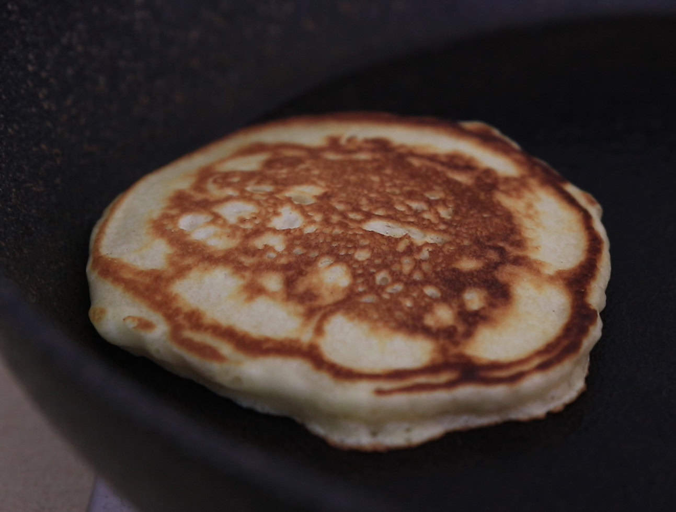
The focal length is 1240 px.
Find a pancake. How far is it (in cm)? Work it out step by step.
Pixel: (359, 275)
Endpoints: (91, 255), (602, 292)
Apparent size = sqrt((602 - 91)^2 + (292 - 255)^2) = 512 px
Actual size: about 11.2 cm
Depth = focal length * actual size / apparent size = 1240 * 11.2 / 512 = 27.1 cm
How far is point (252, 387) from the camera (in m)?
0.246
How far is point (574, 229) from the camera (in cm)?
29.6
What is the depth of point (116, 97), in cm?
34.5
